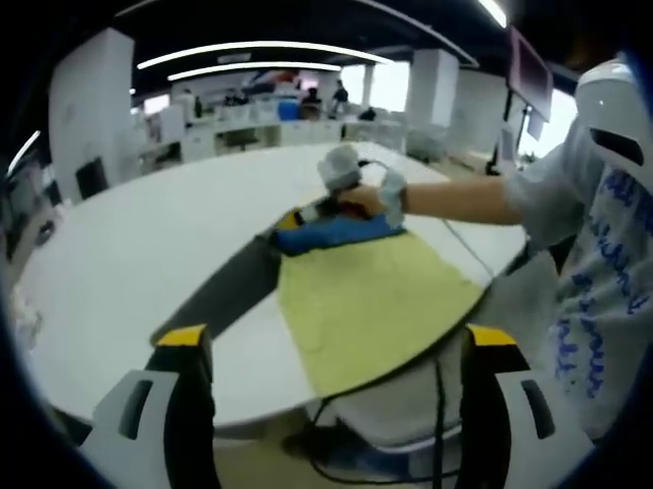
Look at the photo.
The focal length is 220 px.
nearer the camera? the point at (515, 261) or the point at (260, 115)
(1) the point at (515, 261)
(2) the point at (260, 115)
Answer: (1)
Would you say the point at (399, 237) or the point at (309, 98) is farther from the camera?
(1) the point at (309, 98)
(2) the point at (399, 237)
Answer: (1)
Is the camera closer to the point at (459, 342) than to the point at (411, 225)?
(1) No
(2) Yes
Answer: (2)
